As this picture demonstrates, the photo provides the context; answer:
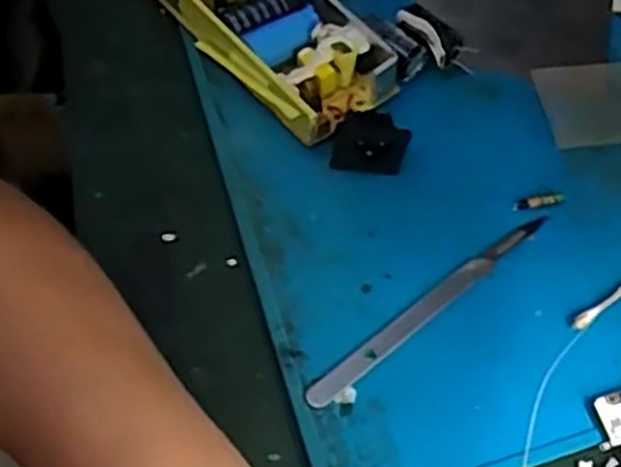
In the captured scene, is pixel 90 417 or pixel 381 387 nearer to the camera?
pixel 90 417

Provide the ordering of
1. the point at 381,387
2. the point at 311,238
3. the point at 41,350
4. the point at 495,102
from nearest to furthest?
the point at 41,350 → the point at 381,387 → the point at 311,238 → the point at 495,102

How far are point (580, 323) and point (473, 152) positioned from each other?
9.2 centimetres

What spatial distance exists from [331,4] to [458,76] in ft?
0.226

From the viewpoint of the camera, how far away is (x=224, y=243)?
0.345m

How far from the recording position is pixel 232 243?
0.345 metres

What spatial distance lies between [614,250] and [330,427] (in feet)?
0.479

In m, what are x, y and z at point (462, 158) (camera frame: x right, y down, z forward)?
(0.068, -0.033, 0.367)

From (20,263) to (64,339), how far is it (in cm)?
3.4

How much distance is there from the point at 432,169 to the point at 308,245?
0.068 metres

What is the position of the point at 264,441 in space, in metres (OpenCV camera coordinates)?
(-0.016, 0.076, 0.305)

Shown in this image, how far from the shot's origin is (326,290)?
333mm

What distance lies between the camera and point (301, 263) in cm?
33.9

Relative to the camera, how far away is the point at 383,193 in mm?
359

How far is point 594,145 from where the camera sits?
1.223 feet

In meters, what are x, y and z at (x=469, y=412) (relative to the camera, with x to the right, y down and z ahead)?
(0.060, 0.068, 0.309)

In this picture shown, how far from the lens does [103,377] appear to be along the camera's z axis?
0.253 meters

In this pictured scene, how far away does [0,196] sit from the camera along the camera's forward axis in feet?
1.035

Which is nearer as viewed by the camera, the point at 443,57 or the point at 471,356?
the point at 471,356

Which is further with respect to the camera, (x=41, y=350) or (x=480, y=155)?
(x=480, y=155)

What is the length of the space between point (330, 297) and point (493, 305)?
2.63 inches

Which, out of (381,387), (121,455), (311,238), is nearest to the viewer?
(121,455)

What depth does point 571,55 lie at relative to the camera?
1.312ft
